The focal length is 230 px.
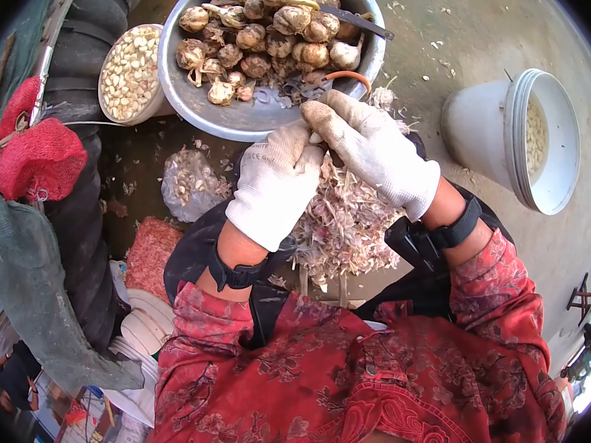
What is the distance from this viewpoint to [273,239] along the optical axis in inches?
8.45

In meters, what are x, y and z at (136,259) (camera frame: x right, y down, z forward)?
(-0.536, 0.126, 0.625)

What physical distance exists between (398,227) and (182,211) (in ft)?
2.177

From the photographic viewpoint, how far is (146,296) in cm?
59.3

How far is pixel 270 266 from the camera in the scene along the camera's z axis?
26.8cm

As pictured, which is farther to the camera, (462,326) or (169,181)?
(169,181)

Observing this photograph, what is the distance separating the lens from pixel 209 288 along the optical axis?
230mm

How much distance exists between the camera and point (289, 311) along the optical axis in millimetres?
373

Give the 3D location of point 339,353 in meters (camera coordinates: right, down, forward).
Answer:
(0.048, 0.144, 0.215)

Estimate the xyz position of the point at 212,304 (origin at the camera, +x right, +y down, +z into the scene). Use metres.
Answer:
(-0.092, 0.093, 0.231)

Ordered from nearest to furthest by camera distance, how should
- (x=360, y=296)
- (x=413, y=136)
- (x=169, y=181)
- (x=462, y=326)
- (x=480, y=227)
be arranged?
(x=480, y=227) < (x=462, y=326) < (x=413, y=136) < (x=169, y=181) < (x=360, y=296)

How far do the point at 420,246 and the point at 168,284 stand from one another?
0.328 m

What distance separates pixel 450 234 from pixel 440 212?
0.091ft

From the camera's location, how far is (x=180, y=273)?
0.918ft

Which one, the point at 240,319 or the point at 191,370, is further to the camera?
the point at 240,319

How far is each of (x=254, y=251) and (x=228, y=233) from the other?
32mm

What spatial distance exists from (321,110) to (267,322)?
315 millimetres

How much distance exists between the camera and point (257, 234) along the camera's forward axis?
7.90 inches

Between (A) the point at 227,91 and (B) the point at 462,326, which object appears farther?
(A) the point at 227,91

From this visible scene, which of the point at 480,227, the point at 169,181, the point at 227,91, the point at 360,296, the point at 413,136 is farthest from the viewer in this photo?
the point at 360,296

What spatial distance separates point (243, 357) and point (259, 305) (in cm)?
11.4

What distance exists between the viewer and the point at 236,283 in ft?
0.732

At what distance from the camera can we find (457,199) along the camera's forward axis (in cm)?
17.1
